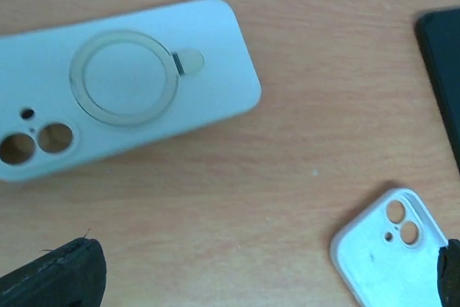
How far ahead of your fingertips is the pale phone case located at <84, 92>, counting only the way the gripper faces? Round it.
~0.11m.
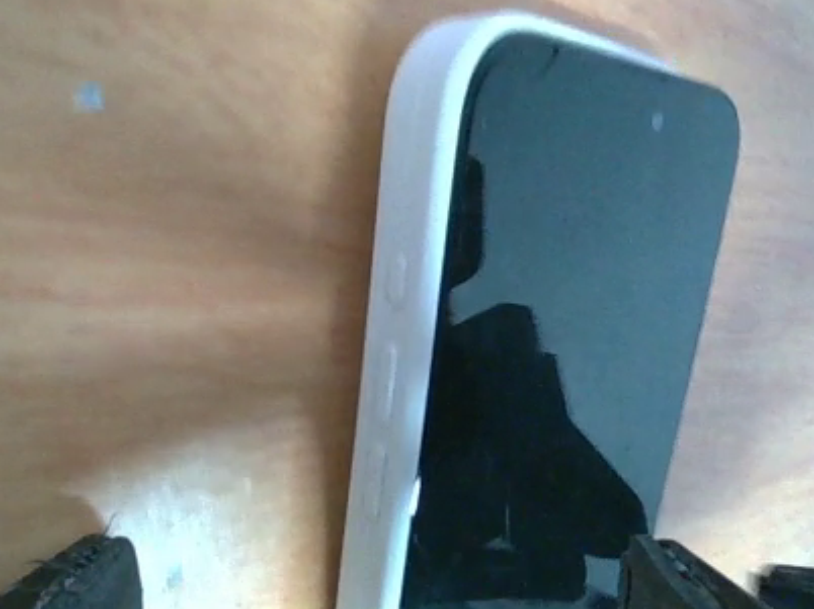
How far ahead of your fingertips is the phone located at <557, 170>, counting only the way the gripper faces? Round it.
~0.04m.
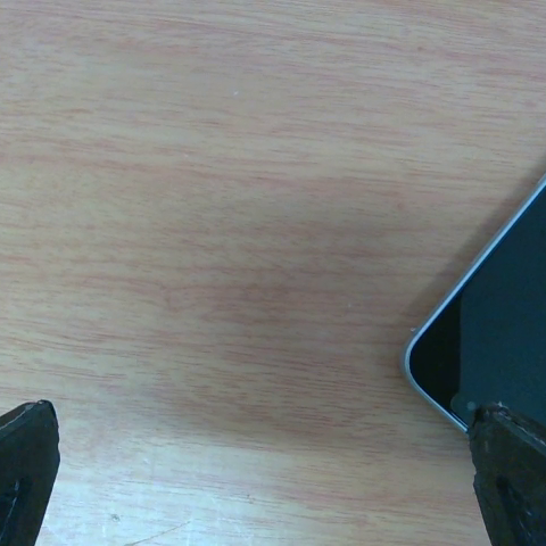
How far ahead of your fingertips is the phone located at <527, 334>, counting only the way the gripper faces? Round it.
~0.06m.
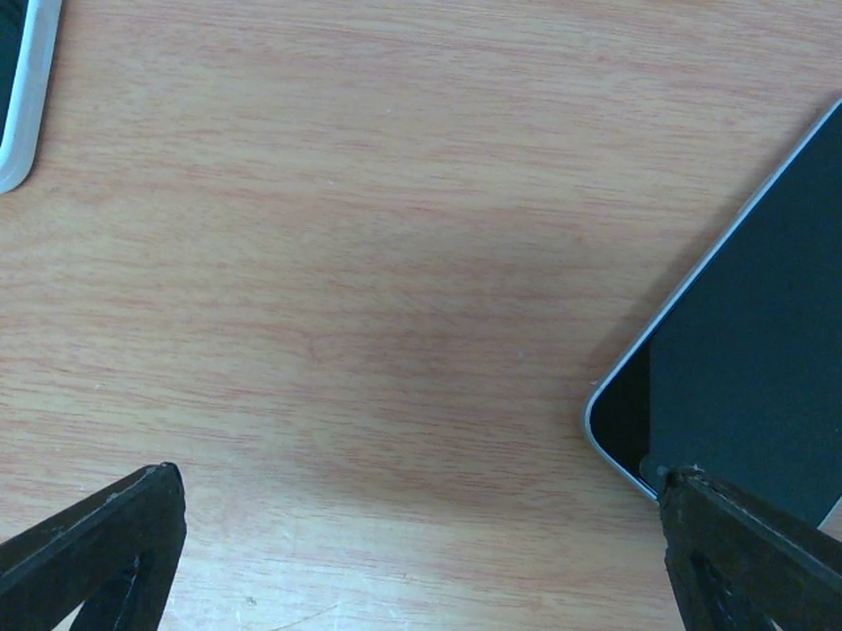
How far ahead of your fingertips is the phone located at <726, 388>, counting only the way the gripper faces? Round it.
~0.06m.
